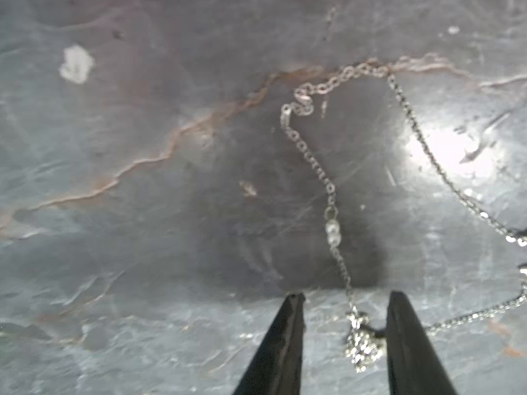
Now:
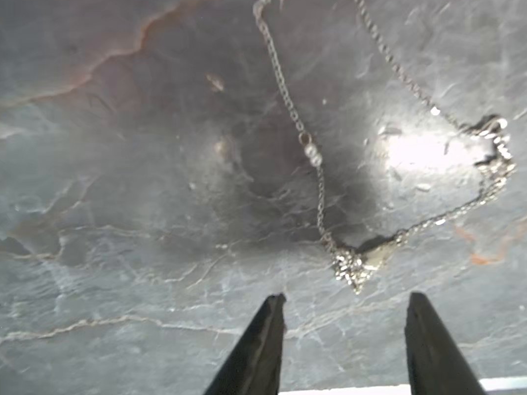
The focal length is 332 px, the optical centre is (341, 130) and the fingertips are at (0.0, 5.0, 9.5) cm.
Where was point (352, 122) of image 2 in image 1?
[390, 226]
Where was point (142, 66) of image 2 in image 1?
[171, 173]
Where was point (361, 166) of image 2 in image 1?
[397, 266]
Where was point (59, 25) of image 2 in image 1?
[85, 134]
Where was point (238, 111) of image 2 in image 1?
[270, 215]
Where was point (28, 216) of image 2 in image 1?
[51, 306]
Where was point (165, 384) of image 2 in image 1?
out of view
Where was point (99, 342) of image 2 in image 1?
out of view
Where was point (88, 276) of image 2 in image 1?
[110, 359]
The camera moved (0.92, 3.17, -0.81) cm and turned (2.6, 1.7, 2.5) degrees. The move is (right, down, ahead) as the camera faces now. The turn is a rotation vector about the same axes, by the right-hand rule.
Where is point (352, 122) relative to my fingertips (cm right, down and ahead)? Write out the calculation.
In image 1: (390, 226)
Lens distortion: small
Without the rotation = (390, 226) rotated by (-2.6, -1.7, -2.5) degrees = (385, 240)
Shift in y = 240 - 122 = 118 px
Pixels from centre = 240 - 130 = 110 px
Depth = (focal length × move down - pixels from centre × move ahead) / shift = (332 × 3.17 - 110 × (-0.81)) / 118 = (1052.44 - (-89.1)) / 118 = 1141.54 / 118 = 9.7 cm
Right of the camera = (x - centre x) × depth / focal length = (352 - 341) × 9.7 / 332 = 0.3 cm
Down from the camera = (y - centre y) × depth / focal length = (122 - 130) × 9.7 / 332 = -0.2 cm
From the fingertips = (right, down, depth) - fingertips = (0.3, -0.2, 9.7) - (0.0, 5.0, 9.5) = (0.3, -5.2, 0.2) cm
Between the fingers? no
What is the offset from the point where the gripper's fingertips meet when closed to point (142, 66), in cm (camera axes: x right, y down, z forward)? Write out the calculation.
In image 1: (171, 173)
Lens distortion: small
Without the rotation = (171, 173) rotated by (-2.6, -1.7, -2.5) degrees = (159, 197)
Shift in y = 197 - 66 = 131 px
Pixels from centre = 197 - 130 = 67 px
Depth = (focal length × move down - pixels from centre × move ahead) / shift = (332 × 3.17 - 67 × (-0.81)) / 131 = (1052.44 - (-54.27)) / 131 = 1106.71 / 131 = 8.4 cm
Right of the camera = (x - centre x) × depth / focal length = (142 - 341) × 8.4 / 332 = -5.0 cm
Down from the camera = (y - centre y) × depth / focal length = (66 - 130) × 8.4 / 332 = -1.6 cm
From the fingertips = (right, down, depth) - fingertips = (-5.0, -1.6, 8.4) - (0.0, 5.0, 9.5) = (-5.0, -6.6, -1.1) cm
Between the fingers? no
